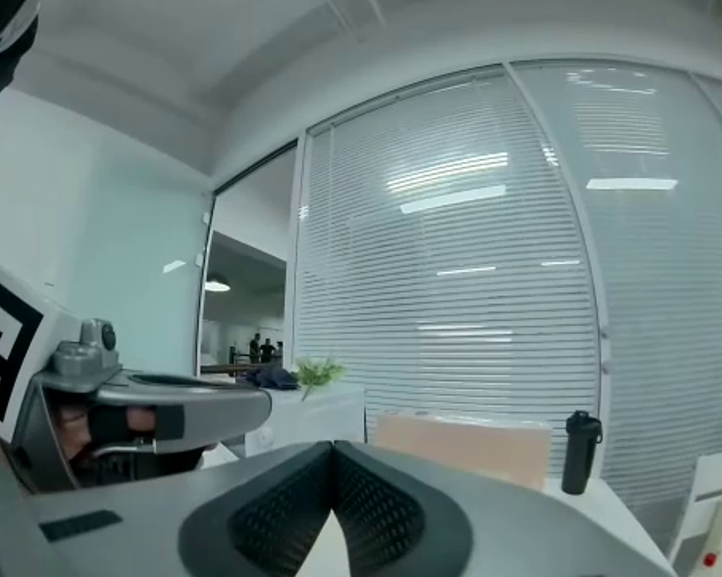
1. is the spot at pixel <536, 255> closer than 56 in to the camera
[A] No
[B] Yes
B
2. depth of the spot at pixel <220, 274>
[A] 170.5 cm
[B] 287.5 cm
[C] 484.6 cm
A
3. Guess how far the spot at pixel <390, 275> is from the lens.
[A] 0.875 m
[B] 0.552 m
A
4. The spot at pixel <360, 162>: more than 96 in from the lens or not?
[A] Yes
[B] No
B
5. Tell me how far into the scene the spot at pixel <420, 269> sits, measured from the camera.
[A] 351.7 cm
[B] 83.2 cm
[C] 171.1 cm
B
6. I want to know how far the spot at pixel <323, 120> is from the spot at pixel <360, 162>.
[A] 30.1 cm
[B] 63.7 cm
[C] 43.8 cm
C
